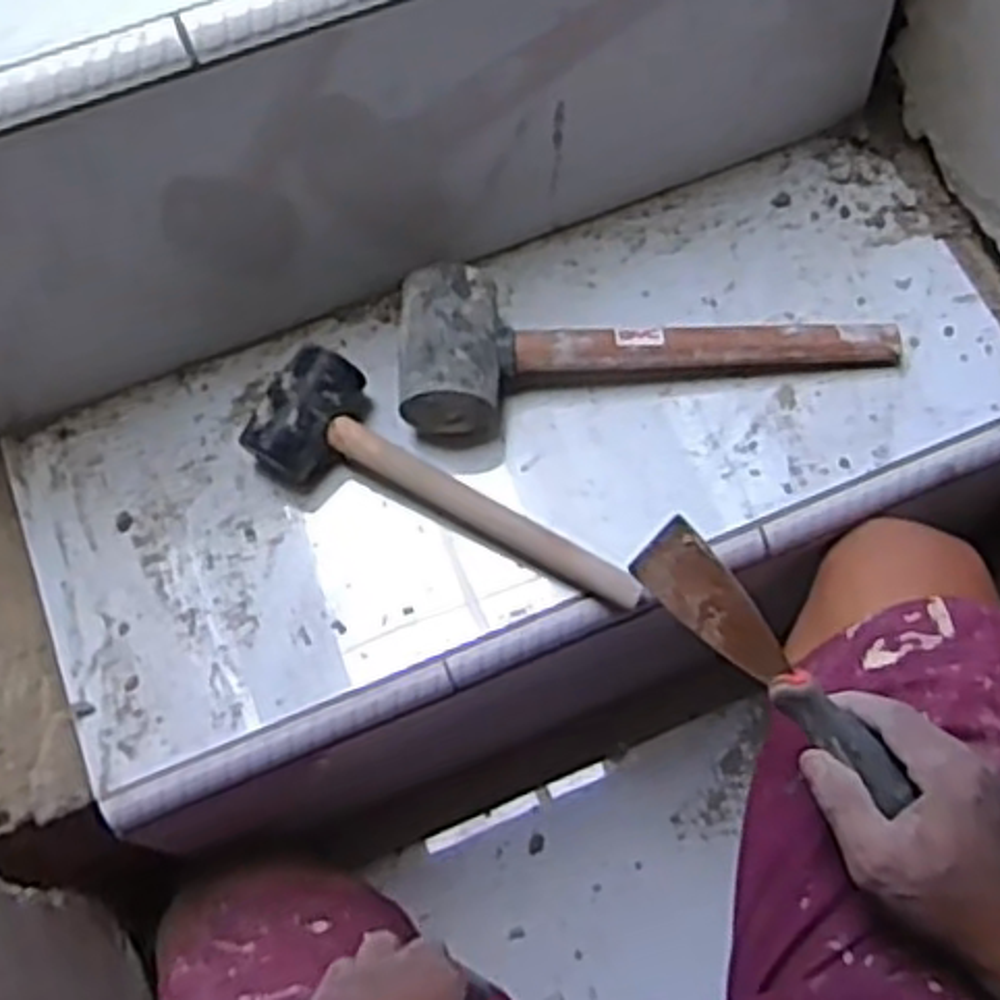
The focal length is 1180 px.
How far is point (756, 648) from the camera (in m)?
0.560
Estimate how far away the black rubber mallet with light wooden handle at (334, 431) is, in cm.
68.6
